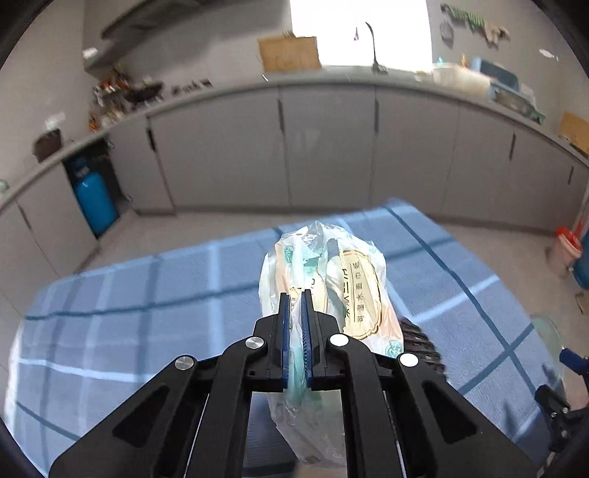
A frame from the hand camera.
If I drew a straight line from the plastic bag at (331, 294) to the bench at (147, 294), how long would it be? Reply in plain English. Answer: The Euclidean distance from the plastic bag at (331, 294) to the bench at (147, 294) measures 28.3cm.
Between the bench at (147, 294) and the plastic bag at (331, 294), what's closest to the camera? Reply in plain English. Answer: Between the plastic bag at (331, 294) and the bench at (147, 294), the nearer to the camera turns out to be the plastic bag.
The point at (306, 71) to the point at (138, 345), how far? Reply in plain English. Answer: Measured point to point, the point at (306, 71) and the point at (138, 345) are 147.3cm apart.
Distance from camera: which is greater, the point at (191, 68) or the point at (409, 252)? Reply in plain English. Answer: When the point at (191, 68) and the point at (409, 252) are compared by camera distance, the farther is the point at (191, 68).
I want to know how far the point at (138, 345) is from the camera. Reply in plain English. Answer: The z-distance from the camera to the point at (138, 345) is 21.4cm.
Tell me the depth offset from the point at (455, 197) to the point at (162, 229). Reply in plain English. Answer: The depth gap between the point at (455, 197) and the farther point at (162, 229) is 36.1cm.
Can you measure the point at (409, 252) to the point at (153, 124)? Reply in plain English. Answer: Measured point to point, the point at (409, 252) and the point at (153, 124) are 140.8cm apart.
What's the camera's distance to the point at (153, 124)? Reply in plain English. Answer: In camera coordinates, the point at (153, 124) has a depth of 102.4cm.
